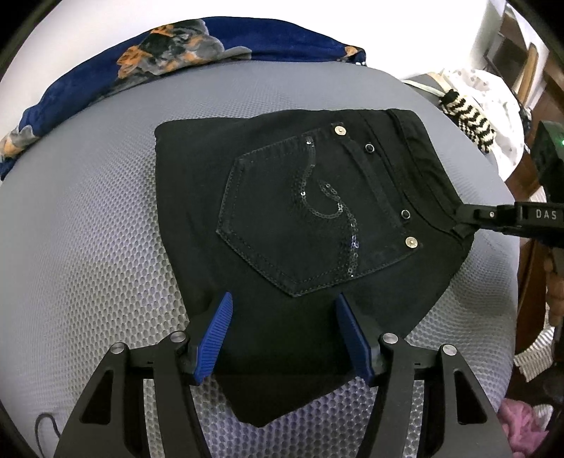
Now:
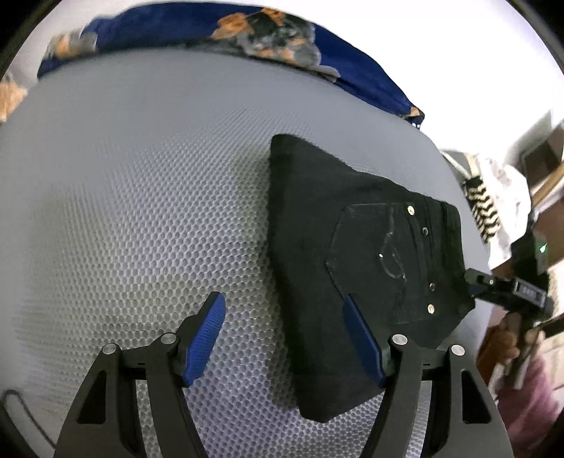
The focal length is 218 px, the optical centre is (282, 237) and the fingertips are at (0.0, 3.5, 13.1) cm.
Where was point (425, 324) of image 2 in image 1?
[406, 265]
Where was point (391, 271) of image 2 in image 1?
[323, 211]
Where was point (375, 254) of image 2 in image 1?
[293, 198]
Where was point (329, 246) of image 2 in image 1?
[219, 210]
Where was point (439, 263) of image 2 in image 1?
[406, 183]
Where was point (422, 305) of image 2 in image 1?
[392, 243]
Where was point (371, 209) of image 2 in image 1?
[275, 150]
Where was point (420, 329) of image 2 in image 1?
[397, 275]
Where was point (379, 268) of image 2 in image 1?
[303, 213]
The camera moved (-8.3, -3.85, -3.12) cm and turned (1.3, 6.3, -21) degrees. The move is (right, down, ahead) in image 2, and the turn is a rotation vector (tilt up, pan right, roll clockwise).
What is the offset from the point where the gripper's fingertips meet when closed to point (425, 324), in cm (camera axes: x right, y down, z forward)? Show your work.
Match in image 1: (406, 265)
Lens distortion: too large to triangulate
Depth ≈ 17.2 cm
Right of the camera ≈ 14.5 cm
Down from the camera ≈ 8.8 cm
Offset = (right, down, depth) - fingertips = (14.5, 8.8, 17.2) - (0.0, 3.5, 13.1) = (14.5, 5.3, 4.1) cm
Between the fingers? no
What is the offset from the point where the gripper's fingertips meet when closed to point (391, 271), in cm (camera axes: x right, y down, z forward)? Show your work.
Match in image 1: (323, 211)
Lens distortion: too large to triangulate
Depth ≈ 17.9 cm
Right of the camera ≈ 9.9 cm
Down from the camera ≈ 3.1 cm
Offset = (right, down, depth) - fingertips = (9.9, 3.1, 17.9) - (0.0, 3.5, 13.1) = (9.9, -0.4, 4.8) cm
Between the fingers? no
